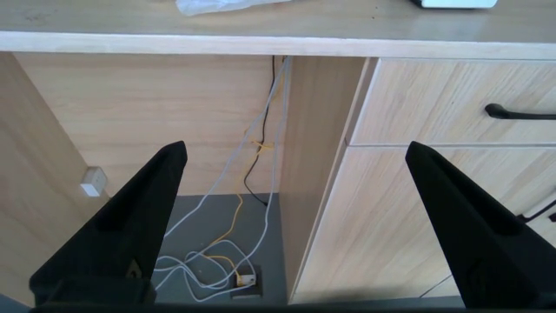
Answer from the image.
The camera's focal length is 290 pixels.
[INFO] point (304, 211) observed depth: 0.656 meters.
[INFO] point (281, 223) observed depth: 1.133 meters.
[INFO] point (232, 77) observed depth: 0.823 meters.
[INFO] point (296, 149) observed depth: 0.750 meters.
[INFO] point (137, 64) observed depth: 0.782 meters.
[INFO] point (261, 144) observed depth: 1.025 meters.
